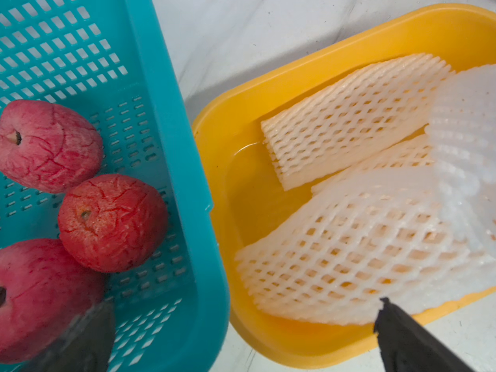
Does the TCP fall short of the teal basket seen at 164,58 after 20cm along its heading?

No

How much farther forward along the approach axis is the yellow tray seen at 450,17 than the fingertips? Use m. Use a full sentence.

Projected onto the approach axis, the distance from the fingertips to the yellow tray seen at 450,17 comes to 0.154m.

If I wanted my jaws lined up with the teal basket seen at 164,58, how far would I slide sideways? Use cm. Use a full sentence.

Laterally, the teal basket seen at 164,58 lies away from the gripper tips by 4.8cm left.

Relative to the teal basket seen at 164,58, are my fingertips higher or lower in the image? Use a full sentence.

The fingertips are lower in the image.

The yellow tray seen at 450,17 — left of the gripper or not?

No

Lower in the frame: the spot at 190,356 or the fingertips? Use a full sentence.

The spot at 190,356 is lower in the frame.

